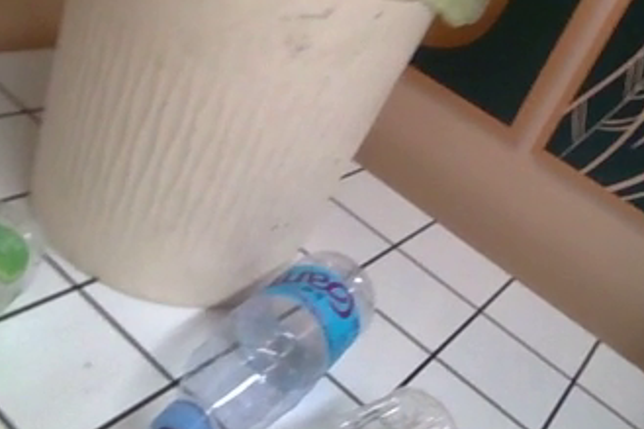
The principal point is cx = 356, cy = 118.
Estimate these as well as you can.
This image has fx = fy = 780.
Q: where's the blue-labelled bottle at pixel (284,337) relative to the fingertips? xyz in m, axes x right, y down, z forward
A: (-0.046, 0.102, 0.386)
